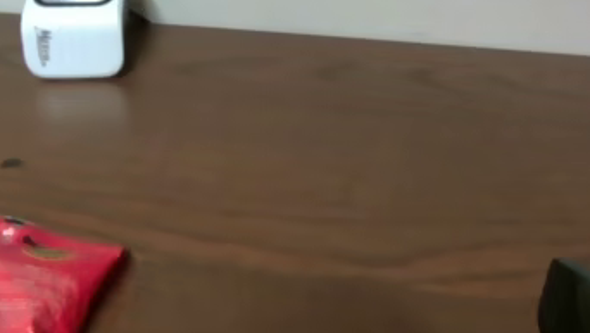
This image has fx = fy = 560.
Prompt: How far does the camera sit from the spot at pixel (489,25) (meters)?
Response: 0.586 m or so.

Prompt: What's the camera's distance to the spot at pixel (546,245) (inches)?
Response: Somewhere near 14.0 in.

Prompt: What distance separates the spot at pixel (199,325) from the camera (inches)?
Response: It's 11.5 in away.

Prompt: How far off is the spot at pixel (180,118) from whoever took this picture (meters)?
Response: The spot at pixel (180,118) sits about 0.445 m away.

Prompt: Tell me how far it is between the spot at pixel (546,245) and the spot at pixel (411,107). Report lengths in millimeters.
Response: It comes to 169 mm.

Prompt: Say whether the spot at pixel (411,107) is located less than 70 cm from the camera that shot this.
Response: Yep.

